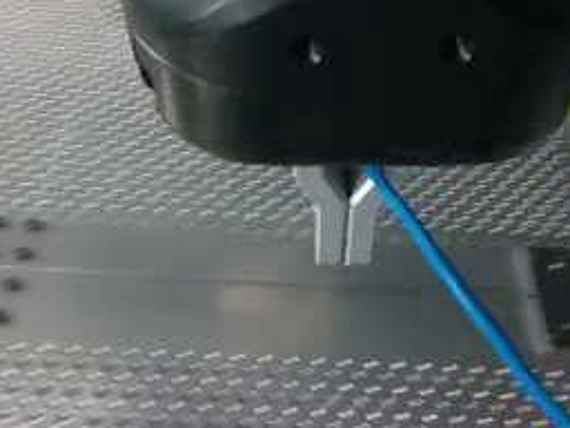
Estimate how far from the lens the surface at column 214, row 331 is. 51.4 centimetres
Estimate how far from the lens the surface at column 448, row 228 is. 59.9 centimetres
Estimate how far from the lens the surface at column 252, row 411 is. 47.4 centimetres
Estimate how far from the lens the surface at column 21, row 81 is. 69.1 centimetres
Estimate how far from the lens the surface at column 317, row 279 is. 55.3 centimetres
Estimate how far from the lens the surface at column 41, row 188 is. 59.8 centimetres
